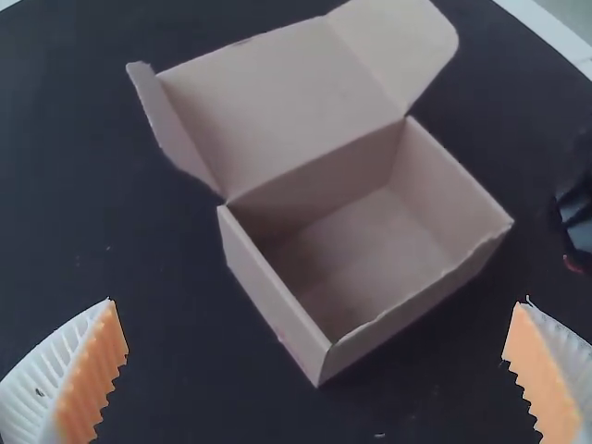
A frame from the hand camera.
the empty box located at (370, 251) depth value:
0.435m.
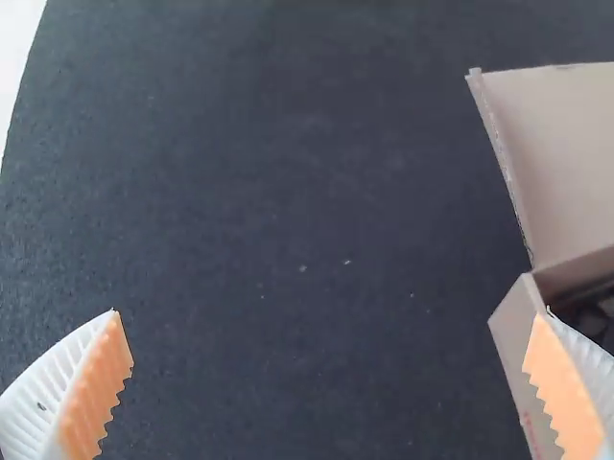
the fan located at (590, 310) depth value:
0.349m.
